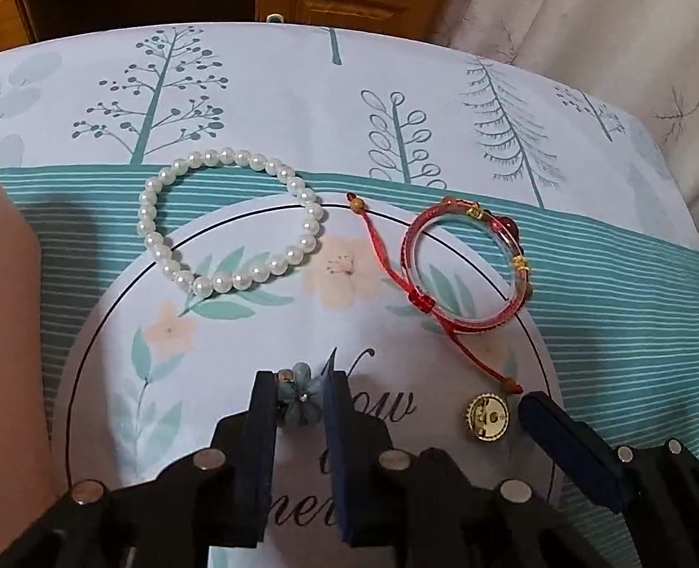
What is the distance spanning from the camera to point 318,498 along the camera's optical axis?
0.121m

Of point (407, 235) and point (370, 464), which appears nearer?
point (370, 464)

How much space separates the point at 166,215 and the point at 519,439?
0.568 feet

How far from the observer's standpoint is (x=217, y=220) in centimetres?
15.5

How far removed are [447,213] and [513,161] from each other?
2.94 inches

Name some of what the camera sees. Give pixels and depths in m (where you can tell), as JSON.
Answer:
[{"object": "printed tablecloth", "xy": [618, 300], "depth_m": 0.187}, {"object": "pink tray", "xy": [6, 235], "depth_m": 0.101}, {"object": "small teal flower-shaped charm", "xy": [296, 396], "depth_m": 0.133}, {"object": "white pearl bracelet", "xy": [232, 222]}]

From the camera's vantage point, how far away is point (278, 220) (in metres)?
0.160

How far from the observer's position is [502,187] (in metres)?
0.197

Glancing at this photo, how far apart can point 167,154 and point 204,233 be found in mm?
49

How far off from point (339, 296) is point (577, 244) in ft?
0.463

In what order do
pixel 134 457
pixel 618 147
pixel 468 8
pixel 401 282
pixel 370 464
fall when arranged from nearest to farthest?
pixel 370 464, pixel 134 457, pixel 401 282, pixel 618 147, pixel 468 8

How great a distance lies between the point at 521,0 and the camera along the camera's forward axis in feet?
1.393

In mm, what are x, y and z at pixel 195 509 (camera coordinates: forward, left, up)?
(60, 27, -42)

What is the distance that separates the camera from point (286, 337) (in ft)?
0.463

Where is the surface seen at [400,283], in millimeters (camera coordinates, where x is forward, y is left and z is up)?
(158, -20, 0)

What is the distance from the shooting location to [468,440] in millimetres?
139

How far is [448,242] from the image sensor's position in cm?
17.4

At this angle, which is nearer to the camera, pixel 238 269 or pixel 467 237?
pixel 238 269
